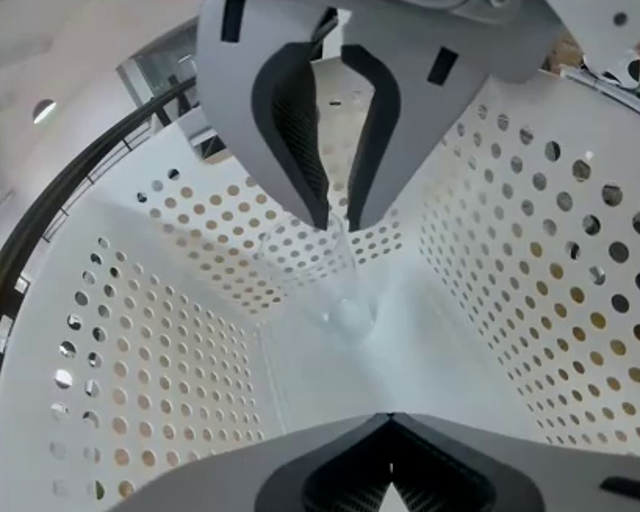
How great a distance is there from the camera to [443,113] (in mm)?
81

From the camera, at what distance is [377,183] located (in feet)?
0.387

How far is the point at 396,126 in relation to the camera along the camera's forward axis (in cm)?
9.3

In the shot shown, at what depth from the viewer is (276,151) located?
11.3 cm

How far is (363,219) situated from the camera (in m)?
0.136

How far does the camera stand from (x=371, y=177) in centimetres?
11.6
